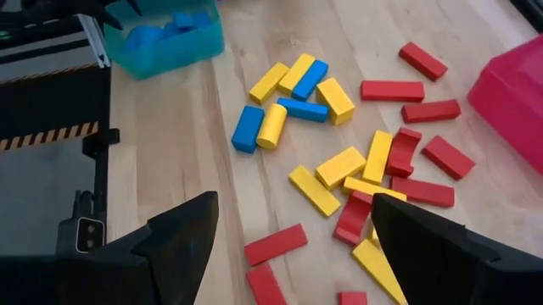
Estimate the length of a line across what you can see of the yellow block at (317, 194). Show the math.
Real size ≈ 7.6 cm
Opposite edges: (293, 170), (334, 211)
Size in the image = √((334 − 293)² + (211 − 170)²) = 58 px
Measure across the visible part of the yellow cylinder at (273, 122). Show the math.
Real size ≈ 6.5 cm
Opposite edges: (265, 147), (279, 105)
Size in the image = √((279 − 265)² + (147 − 105)²) = 44 px
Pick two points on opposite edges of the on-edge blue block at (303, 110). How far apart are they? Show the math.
Real size ≈ 6.4 cm
Opposite edges: (284, 107), (328, 114)
Size in the image = √((328 − 284)² + (114 − 107)²) = 45 px
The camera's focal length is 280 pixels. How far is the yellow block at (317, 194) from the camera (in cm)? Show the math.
Distance from the camera = focal length × real size / size in the image = 280 × 7.6 / 58 = 36.7 cm
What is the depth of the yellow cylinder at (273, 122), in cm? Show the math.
Distance from the camera = focal length × real size / size in the image = 280 × 6.5 / 44 = 41.4 cm
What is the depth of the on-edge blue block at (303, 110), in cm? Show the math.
Distance from the camera = focal length × real size / size in the image = 280 × 6.4 / 45 = 39.8 cm
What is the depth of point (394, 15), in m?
0.493
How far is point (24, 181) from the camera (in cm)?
138.6
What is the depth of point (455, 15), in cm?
48.0
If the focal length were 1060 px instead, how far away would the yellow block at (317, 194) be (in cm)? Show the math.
Distance from the camera = focal length × real size / size in the image = 1060 × 7.6 / 58 = 138.9 cm
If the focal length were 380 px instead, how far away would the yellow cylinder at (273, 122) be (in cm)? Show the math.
Distance from the camera = focal length × real size / size in the image = 380 × 6.5 / 44 = 56.1 cm
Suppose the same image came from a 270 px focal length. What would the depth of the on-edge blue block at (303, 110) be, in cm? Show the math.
Distance from the camera = focal length × real size / size in the image = 270 × 6.4 / 45 = 38.4 cm
